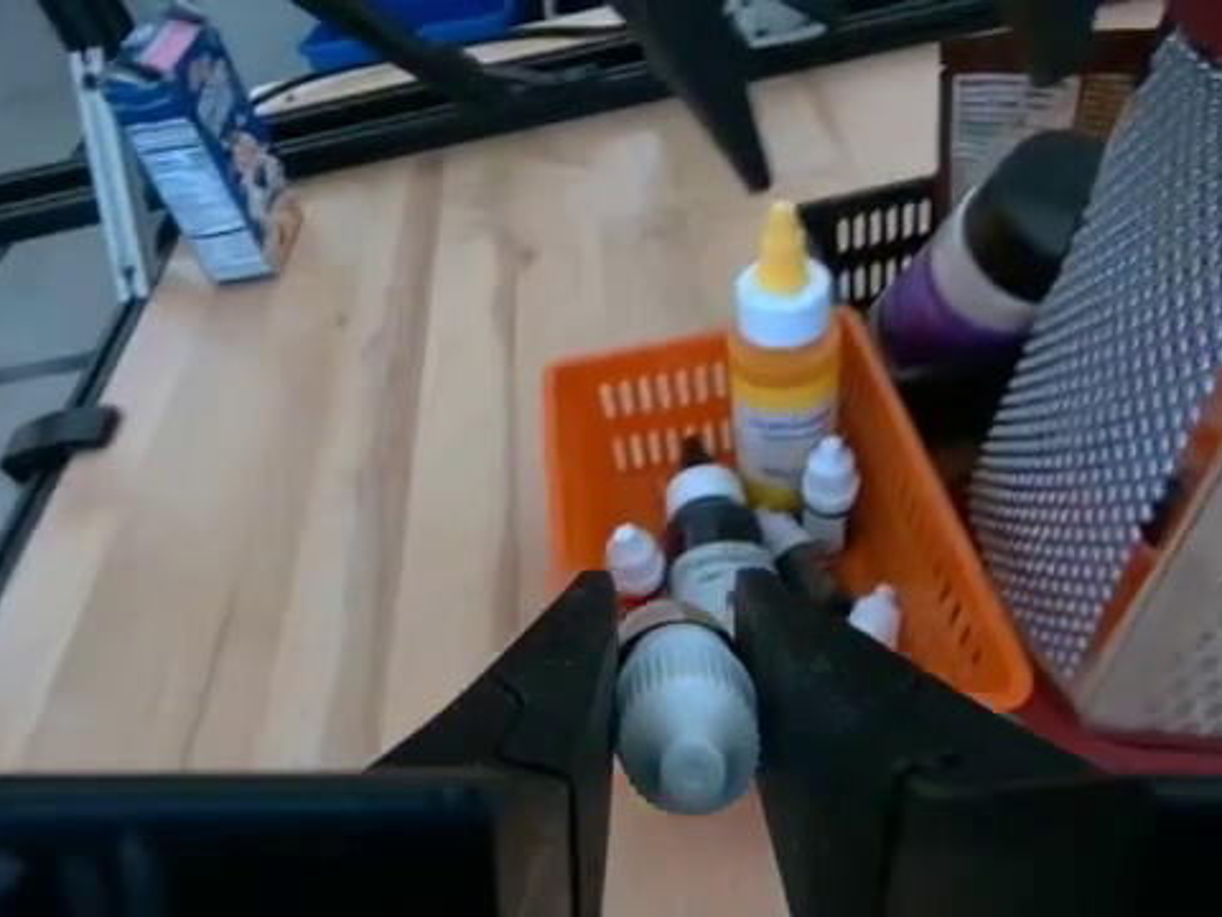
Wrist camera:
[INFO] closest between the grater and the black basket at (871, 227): the grater
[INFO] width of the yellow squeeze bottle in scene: 3 centimetres
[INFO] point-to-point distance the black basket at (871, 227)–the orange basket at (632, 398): 13 centimetres
